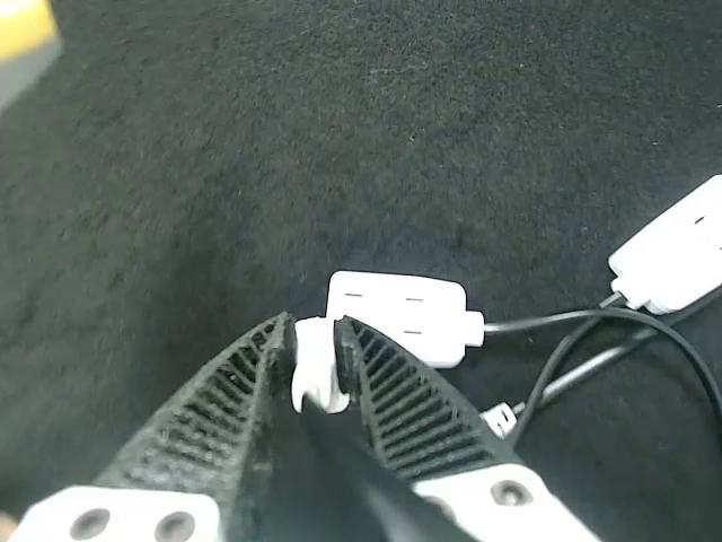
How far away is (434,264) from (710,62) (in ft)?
0.487

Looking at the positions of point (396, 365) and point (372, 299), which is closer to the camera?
point (396, 365)

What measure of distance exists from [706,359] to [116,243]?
233 mm

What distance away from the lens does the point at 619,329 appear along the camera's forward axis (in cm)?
19.2

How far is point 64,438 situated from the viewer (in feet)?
0.640

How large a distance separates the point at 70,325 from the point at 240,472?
15.8cm

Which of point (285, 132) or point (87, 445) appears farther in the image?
point (285, 132)

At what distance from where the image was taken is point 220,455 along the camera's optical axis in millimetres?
85

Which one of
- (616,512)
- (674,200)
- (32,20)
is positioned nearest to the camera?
(616,512)

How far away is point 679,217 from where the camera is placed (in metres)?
0.184

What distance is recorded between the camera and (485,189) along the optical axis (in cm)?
21.0

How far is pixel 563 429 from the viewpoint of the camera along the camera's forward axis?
0.605 feet

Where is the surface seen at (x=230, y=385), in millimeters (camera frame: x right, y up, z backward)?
(-24, -24, -101)

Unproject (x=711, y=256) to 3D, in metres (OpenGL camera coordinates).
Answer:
(0.124, 0.002, -0.178)

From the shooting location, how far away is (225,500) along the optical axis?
0.076 m

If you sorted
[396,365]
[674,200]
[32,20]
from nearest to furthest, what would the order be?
1. [396,365]
2. [674,200]
3. [32,20]

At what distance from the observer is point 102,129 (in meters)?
0.228

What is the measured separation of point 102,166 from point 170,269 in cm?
5.8

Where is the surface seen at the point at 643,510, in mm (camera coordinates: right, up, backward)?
(99, -85, -176)

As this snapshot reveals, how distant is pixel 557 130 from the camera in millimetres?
214

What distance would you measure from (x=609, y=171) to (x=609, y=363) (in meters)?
0.077

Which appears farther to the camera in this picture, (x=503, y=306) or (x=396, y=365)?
(x=503, y=306)

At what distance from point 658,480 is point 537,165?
0.124 m
